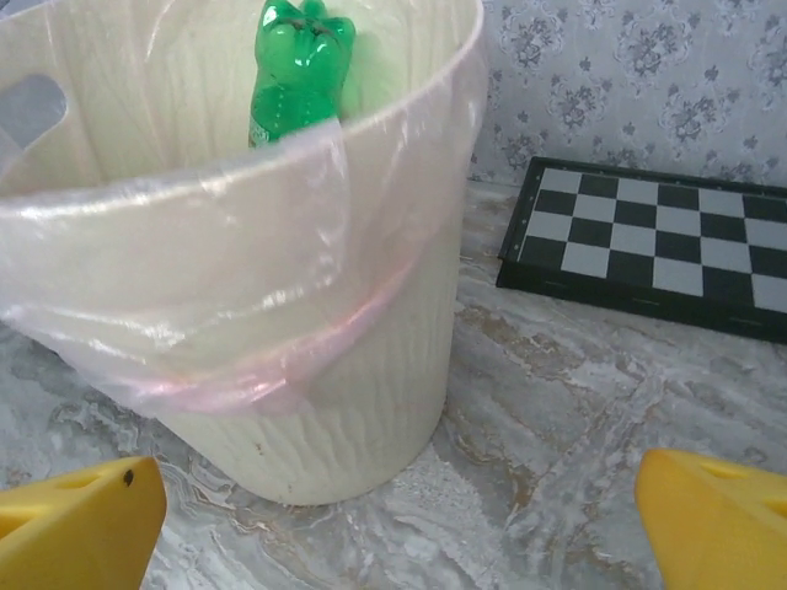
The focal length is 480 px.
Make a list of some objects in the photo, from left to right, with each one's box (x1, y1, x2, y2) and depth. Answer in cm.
1. white trash bin: [0, 0, 487, 505], 16.5 cm
2. green plastic bottle: [248, 0, 355, 149], 28.0 cm
3. black and white chessboard: [497, 157, 787, 343], 44.0 cm

